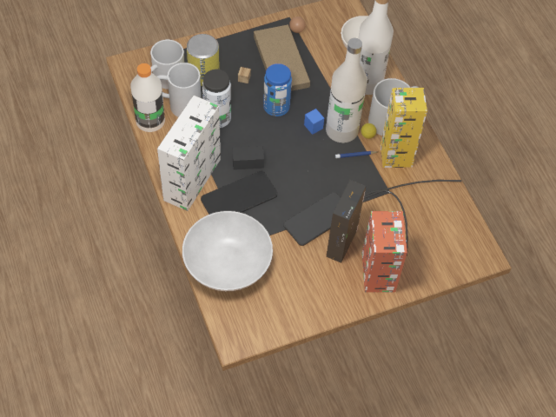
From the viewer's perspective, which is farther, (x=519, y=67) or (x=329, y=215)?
(x=519, y=67)

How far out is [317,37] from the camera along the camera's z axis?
2.456 meters

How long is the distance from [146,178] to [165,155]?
1.088 m

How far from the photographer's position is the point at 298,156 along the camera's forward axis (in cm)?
226.3

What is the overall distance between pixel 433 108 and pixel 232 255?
54.48 inches

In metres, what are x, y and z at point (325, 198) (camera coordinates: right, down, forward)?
(0.105, -0.022, 2.196)

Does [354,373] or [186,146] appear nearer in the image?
[186,146]

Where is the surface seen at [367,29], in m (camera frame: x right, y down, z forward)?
(0.200, -0.398, 2.201)

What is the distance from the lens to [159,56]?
7.710ft

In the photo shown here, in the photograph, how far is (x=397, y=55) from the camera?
339.6cm

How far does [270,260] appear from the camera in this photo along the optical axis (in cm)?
205.5

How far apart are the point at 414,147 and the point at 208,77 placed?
0.480 meters

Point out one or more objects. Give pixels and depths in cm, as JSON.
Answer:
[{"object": "box", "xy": [384, 251], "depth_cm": 194.4}]

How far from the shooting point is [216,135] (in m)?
2.149

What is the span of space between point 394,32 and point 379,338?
1.164 metres

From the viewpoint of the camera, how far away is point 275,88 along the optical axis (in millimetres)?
2228

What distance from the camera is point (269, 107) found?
2.293 metres
